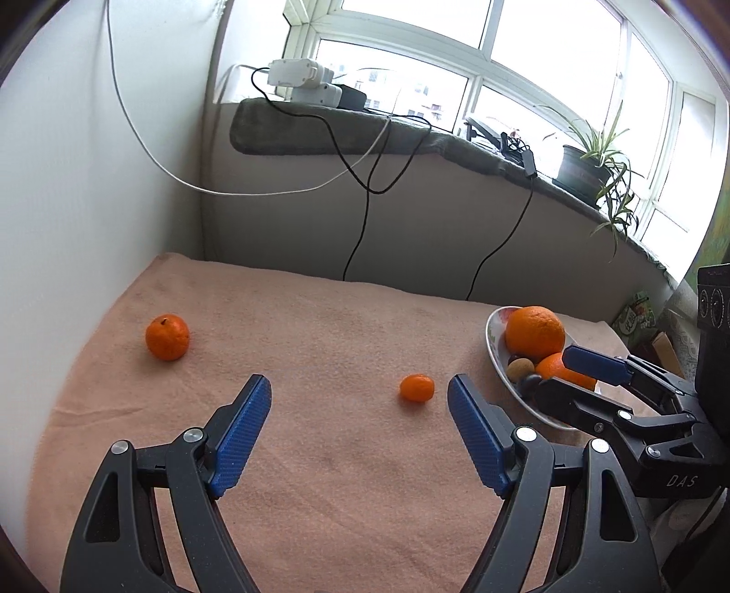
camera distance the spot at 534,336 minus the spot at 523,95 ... -585mm
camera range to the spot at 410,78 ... 870mm
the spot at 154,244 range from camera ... 279mm
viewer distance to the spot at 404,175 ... 386mm
